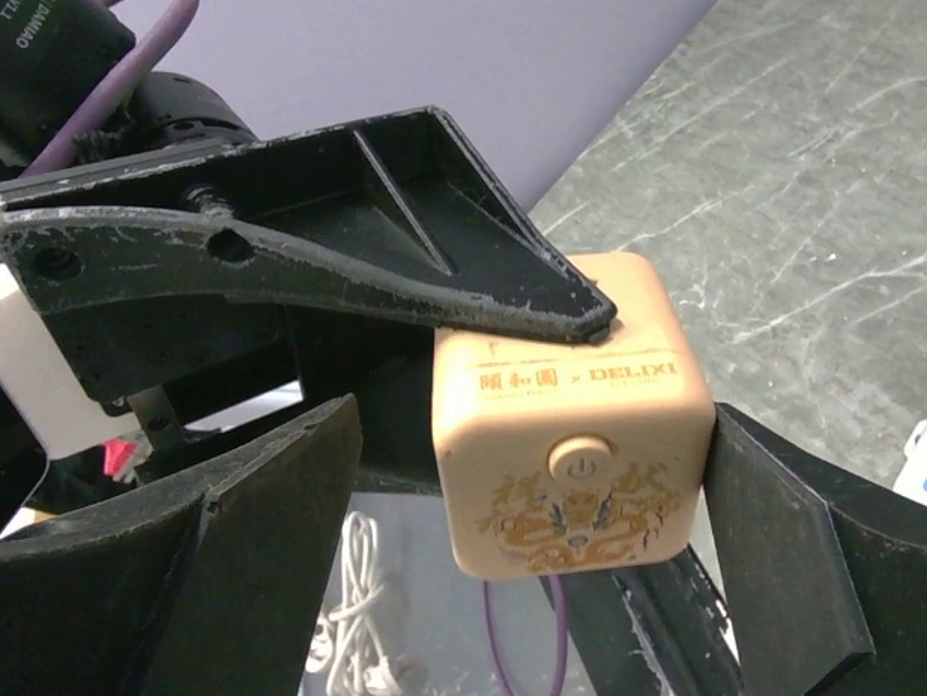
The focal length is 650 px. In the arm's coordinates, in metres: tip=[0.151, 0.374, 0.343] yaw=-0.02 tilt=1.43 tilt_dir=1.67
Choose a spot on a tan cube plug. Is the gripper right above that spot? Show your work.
Tan cube plug: pixel (573, 424)
Going straight down, the gripper lands at: (530, 414)
Error right in the image ≈ 0.023 m
Error up in the image ≈ -0.013 m
Image right, in the arm's axes = (cos(yaw), sin(yaw)) = (cos(-0.02), sin(-0.02)) = (1.000, -0.020)
Image up, in the arm's axes = (-sin(yaw), cos(yaw)) = (0.020, 1.000)
Move = error right × image right + error up × image up = 0.023 × (1.000, -0.020) + (-0.013) × (0.020, 1.000) = (0.023, -0.013) m
Goal = tip + move = (0.151, 0.374) + (0.023, -0.013) = (0.174, 0.361) m
Length of the move = √(0.023² + (-0.013)²) = 0.026 m
Lined up (within 0.02 m)? 0.026 ≥ 0.02, so no
